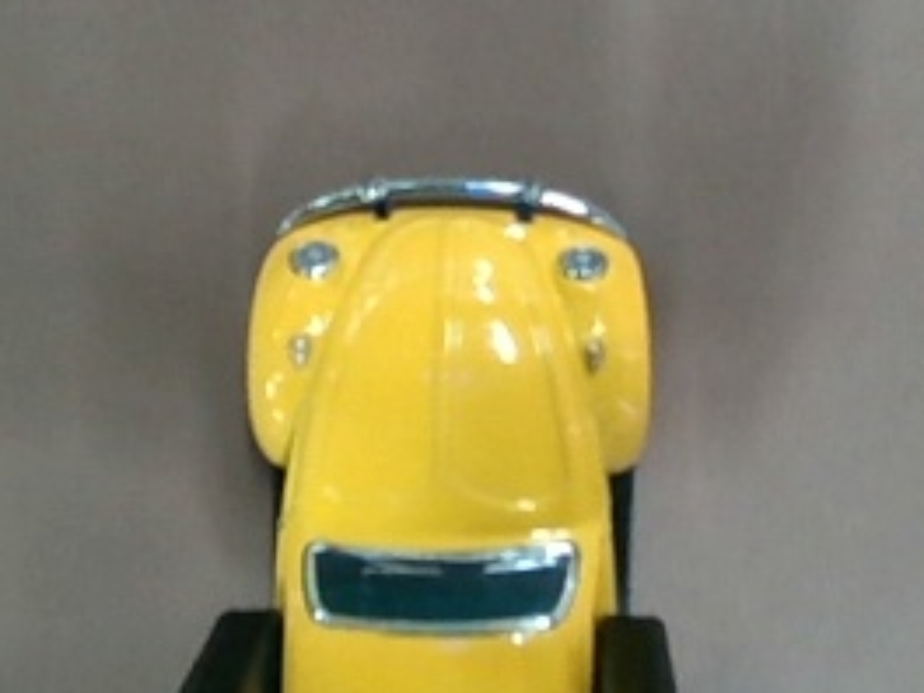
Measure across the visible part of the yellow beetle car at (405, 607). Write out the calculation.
Real size ~ 3.6 cm
Edges: (281, 607), (614, 607)
Apparent size = 614 - 281 = 333 px
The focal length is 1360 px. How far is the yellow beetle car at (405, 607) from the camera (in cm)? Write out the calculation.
Depth = focal length * real size / apparent size = 1360 * 3.6 / 333 = 14.7 cm
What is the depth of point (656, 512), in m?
0.17
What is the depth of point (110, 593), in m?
0.18
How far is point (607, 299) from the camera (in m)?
0.15
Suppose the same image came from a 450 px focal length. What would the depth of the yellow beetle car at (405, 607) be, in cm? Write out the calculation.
Depth = focal length * real size / apparent size = 450 * 3.6 / 333 = 4.9 cm
